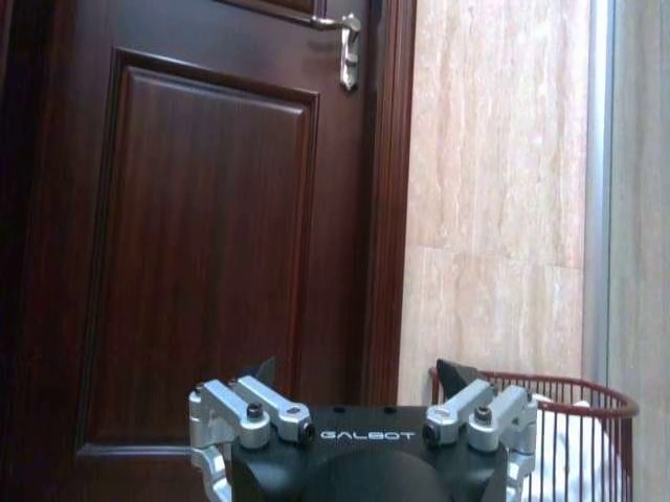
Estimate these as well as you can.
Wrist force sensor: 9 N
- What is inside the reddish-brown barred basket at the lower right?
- Something white is inside the barred basket.
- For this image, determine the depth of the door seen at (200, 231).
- Approx. 29.0 in
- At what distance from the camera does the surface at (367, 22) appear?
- Approx. 33.0 in
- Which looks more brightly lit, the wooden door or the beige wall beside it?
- The beige wall looks more brightly lit than the wooden door.
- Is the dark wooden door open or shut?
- The door appears to be shut.
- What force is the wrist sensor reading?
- The wrist force sensor reads 9 N.
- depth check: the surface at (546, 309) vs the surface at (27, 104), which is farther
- The surface at (546, 309)
